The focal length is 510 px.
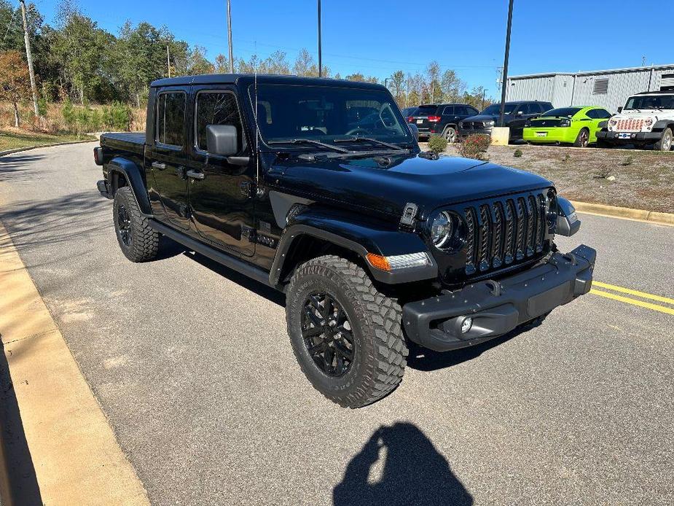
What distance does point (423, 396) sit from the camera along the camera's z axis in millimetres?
3236

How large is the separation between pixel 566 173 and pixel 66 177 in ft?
40.9

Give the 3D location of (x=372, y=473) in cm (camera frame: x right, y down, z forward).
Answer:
(18, 111, 257)

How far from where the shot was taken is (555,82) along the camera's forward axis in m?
34.9

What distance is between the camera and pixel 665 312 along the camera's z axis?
455 cm

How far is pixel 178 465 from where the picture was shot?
261 cm

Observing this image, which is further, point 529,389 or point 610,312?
point 610,312

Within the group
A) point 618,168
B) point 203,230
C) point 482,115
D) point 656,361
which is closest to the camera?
point 656,361

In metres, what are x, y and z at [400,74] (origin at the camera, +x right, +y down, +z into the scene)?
(8.27, -23.34, 66.81)

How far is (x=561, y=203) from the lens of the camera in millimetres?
3803

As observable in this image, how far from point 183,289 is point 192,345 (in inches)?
50.9

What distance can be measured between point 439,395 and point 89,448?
6.69 ft

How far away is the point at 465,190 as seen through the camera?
3.01 metres

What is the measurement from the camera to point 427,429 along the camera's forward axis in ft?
9.53

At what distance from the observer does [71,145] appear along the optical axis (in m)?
25.2

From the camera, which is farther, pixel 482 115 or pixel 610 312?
pixel 482 115

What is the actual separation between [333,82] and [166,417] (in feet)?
9.60

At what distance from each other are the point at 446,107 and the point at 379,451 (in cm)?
2039

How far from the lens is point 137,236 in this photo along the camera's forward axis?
18.4 ft

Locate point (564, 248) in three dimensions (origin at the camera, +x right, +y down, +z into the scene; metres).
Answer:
(2.84, -0.06, 6.41)

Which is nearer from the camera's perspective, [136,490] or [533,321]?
[136,490]

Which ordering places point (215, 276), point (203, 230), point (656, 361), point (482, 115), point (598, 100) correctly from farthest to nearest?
point (598, 100) → point (482, 115) → point (215, 276) → point (203, 230) → point (656, 361)

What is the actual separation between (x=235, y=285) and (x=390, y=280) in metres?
2.91
